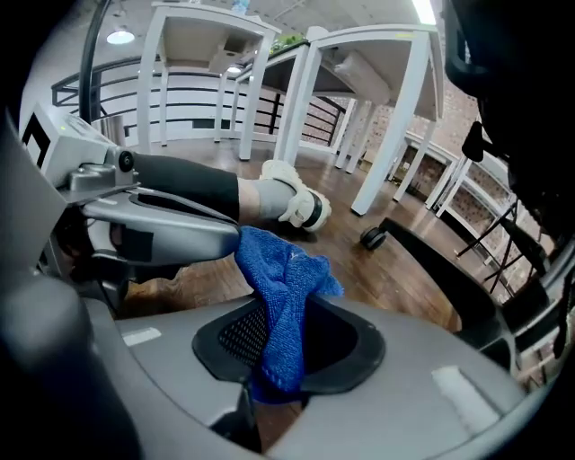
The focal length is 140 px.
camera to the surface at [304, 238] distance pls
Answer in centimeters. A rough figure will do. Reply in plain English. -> The surface at [304, 238] sits 33 cm from the camera.
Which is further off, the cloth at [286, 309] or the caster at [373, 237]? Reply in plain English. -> From the camera's viewpoint, the farther of the cloth at [286, 309] and the caster at [373, 237] is the caster.
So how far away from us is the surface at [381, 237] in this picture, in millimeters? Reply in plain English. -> The camera is separated from the surface at [381, 237] by 316 mm.
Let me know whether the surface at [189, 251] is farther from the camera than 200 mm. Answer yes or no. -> No
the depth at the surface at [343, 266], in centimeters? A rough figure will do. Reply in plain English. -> The distance from the camera to the surface at [343, 266] is 28 cm.
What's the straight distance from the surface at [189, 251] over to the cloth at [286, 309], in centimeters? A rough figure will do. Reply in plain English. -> Measured in 3D, the distance from the surface at [189, 251] to the cloth at [286, 309] is 8 cm.
